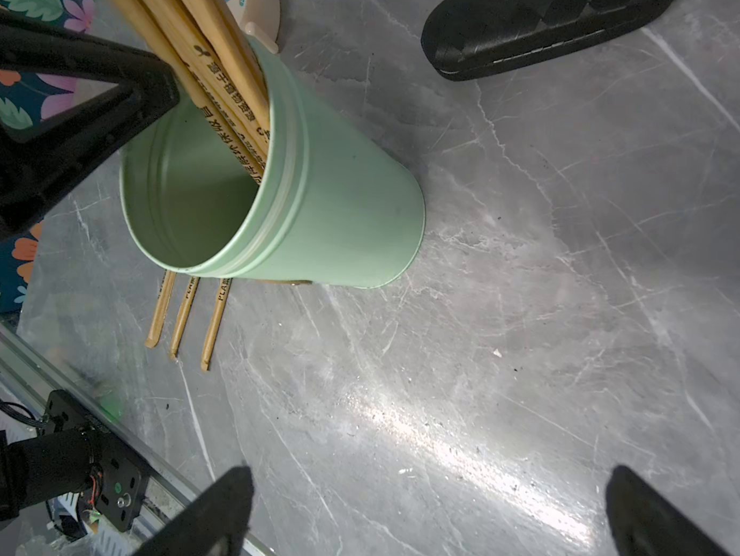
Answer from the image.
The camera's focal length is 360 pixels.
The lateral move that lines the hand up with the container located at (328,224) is 1.8 inches left.
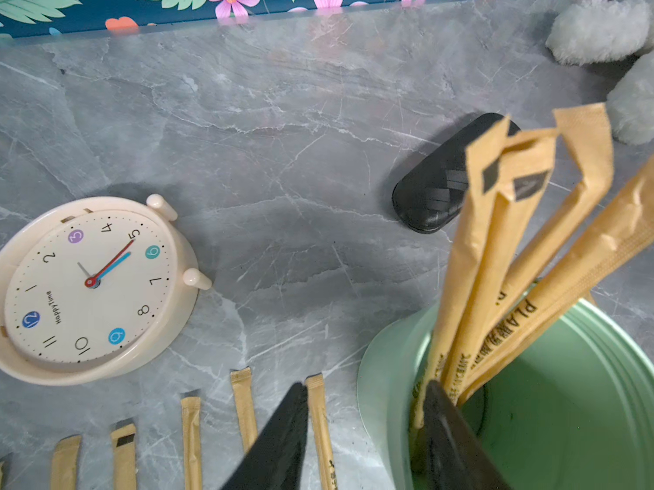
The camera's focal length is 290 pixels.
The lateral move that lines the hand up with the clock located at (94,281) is 7.8 inches left.
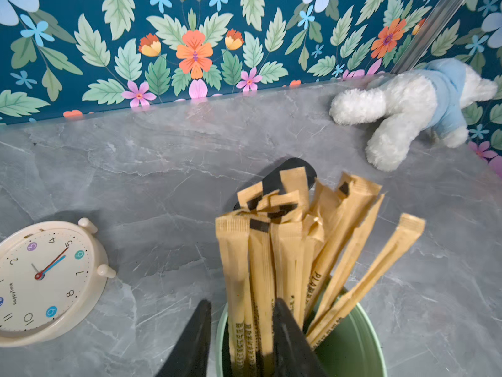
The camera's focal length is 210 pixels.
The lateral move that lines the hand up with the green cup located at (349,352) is 2.9 inches right.
